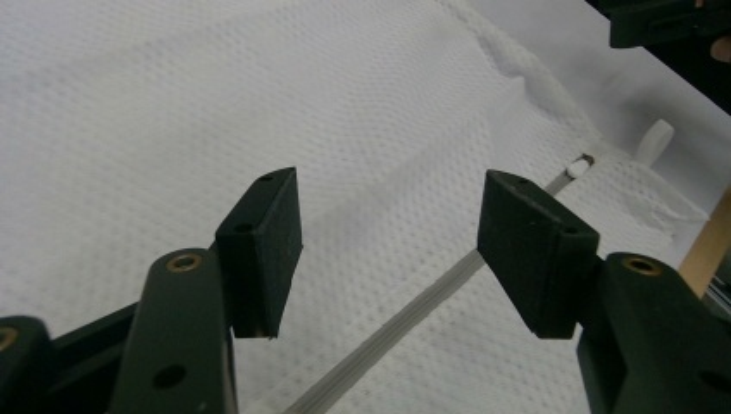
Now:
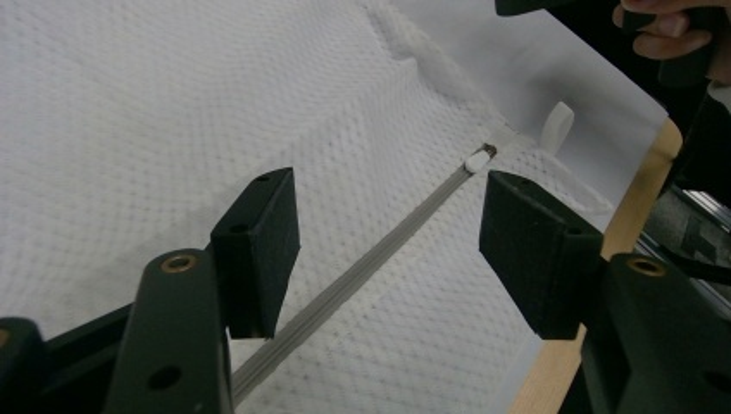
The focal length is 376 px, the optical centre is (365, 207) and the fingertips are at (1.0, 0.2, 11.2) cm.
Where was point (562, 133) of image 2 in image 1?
[659, 148]
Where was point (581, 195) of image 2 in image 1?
[676, 204]
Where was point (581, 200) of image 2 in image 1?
[676, 209]
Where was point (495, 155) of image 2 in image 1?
[593, 164]
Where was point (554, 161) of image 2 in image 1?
[650, 172]
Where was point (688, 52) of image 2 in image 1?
out of view
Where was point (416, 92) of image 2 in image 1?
[522, 106]
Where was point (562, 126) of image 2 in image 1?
[660, 142]
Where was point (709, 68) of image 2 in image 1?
out of view
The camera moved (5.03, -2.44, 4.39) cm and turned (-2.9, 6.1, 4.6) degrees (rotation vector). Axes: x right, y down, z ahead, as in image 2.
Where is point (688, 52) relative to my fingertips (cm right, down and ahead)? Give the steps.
In image 1: out of view, so can't triangulate
Depth by eye ≈ 22.8 cm
Right of the camera ≈ 19.8 cm
Down from the camera ≈ -9.5 cm
From the fingertips = (right, down, depth) - fingertips = (19.8, -9.5, 22.8) - (1.0, 0.2, 11.2) = (18.8, -9.7, 11.6) cm
Between the fingers? no
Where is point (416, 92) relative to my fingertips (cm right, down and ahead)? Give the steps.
In image 1: (522, 106)
Lens distortion: small
Without the rotation = (522, 106) rotated by (2.9, -6.1, -4.6) degrees = (470, 79)
Shift in x = 470 - 416 = 54 px
Pixels from centre = 470 - 365 = 105 px
Depth = (focal length · move right - pixels from centre · move ahead) / shift = (376 · 5.03 - 105 · 4.39) / 54 = (1891.28 - 460.95) / 54 = 1430.33 / 54 = 26.5 cm
Right of the camera = (x - centre x) · depth / focal length = (416 - 365) · 26.5 / 376 = 3.6 cm
Down from the camera = (y - centre y) · depth / focal length = (92 - 207) · 26.5 / 376 = -8.1 cm
From the fingertips = (right, down, depth) - fingertips = (3.6, -8.1, 26.5) - (1.0, 0.2, 11.2) = (2.6, -8.3, 15.3) cm
Between the fingers? no
